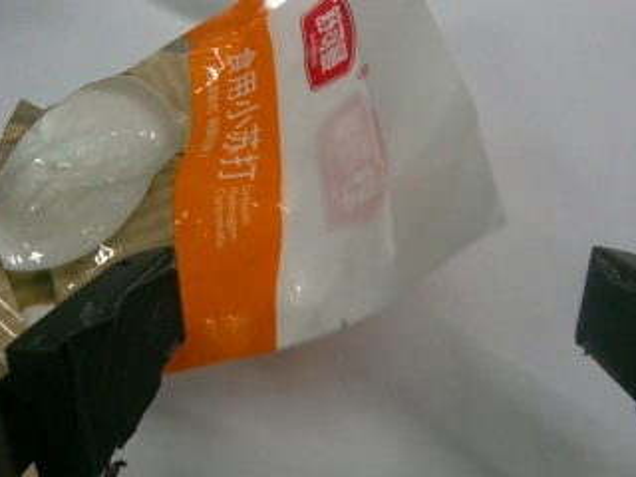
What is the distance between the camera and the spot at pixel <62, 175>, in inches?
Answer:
roughly 6.4 in
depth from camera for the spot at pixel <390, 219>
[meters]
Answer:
roughly 0.100 m
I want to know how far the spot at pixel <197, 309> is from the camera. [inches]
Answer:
roughly 4.6 in
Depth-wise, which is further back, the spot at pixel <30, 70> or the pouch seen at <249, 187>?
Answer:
the spot at pixel <30, 70>
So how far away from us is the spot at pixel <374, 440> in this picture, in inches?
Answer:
roughly 5.2 in
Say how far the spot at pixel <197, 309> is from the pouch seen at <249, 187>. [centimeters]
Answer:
roughly 4.1 cm
